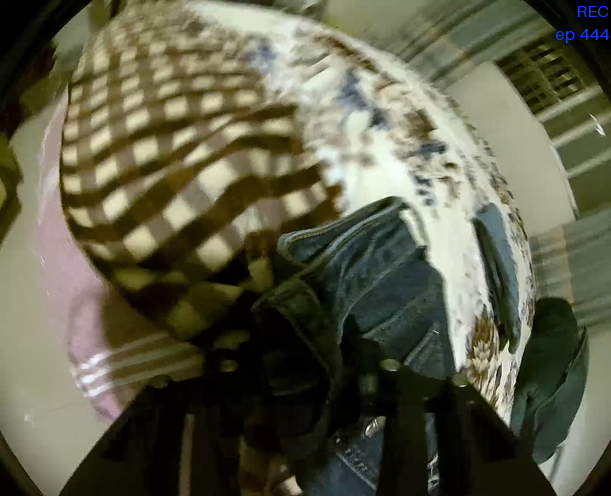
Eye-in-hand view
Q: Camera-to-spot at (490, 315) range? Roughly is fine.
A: 323 mm
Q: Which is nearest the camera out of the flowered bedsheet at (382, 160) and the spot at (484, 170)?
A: the flowered bedsheet at (382, 160)
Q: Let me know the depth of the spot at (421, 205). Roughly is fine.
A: 244 mm
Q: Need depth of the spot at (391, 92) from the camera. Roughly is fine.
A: 311 mm
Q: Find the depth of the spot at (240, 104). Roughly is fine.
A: 148 mm
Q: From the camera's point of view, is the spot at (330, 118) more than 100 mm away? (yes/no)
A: yes
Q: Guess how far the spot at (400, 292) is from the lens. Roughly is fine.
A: 134 mm
